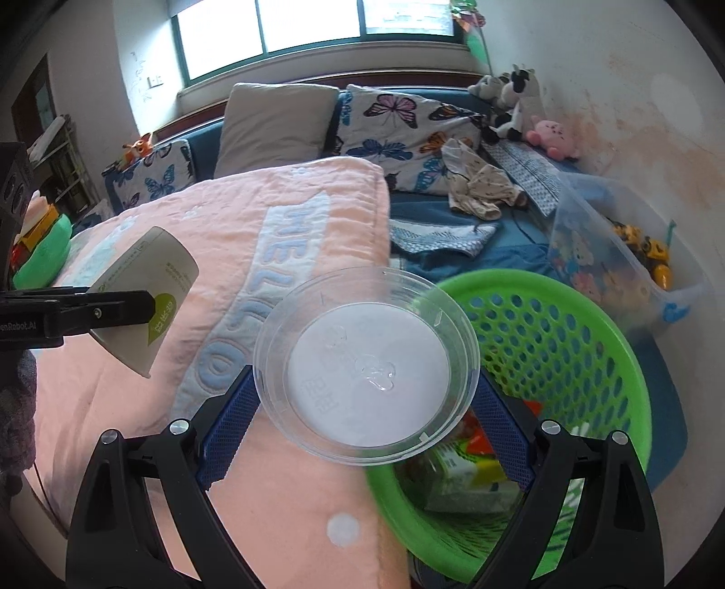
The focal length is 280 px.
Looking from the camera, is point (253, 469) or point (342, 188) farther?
point (342, 188)

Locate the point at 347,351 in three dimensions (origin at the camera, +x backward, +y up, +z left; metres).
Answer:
(-0.123, -0.026, 0.008)

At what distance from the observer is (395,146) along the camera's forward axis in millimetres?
968

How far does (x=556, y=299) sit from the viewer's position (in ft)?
0.769

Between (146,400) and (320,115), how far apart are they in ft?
3.706

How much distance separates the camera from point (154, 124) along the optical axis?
113.3 cm

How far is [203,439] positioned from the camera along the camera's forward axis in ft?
0.208

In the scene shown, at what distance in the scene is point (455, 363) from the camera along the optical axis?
0.115 metres

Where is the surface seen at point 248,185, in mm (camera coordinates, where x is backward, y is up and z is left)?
(-454, 195, 214)

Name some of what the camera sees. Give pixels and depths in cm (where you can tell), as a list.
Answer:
- green basket [567,345]: 24.4 cm
- clear plastic lid [367,363]

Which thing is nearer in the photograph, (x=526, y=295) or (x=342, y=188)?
(x=526, y=295)

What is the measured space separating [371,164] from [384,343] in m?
0.420

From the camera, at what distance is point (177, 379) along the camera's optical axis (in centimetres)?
20.4

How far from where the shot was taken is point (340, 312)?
13.4 centimetres

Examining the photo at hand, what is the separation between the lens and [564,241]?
0.579 metres

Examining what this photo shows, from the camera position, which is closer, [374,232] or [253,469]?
[253,469]

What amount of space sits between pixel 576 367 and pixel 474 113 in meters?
1.121

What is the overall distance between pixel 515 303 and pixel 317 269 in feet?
0.674
